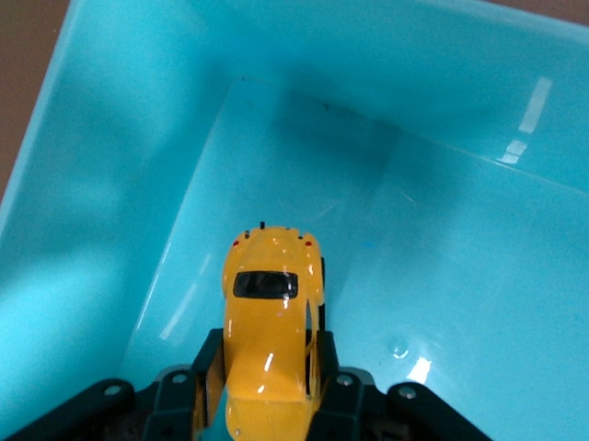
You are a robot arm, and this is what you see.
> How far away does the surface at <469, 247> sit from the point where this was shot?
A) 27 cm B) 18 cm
B
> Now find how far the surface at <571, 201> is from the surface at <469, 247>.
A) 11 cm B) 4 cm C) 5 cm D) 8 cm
C
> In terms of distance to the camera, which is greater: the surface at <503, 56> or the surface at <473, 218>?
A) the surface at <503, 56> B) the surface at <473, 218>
B
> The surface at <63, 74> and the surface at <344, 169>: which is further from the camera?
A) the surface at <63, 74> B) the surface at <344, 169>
B
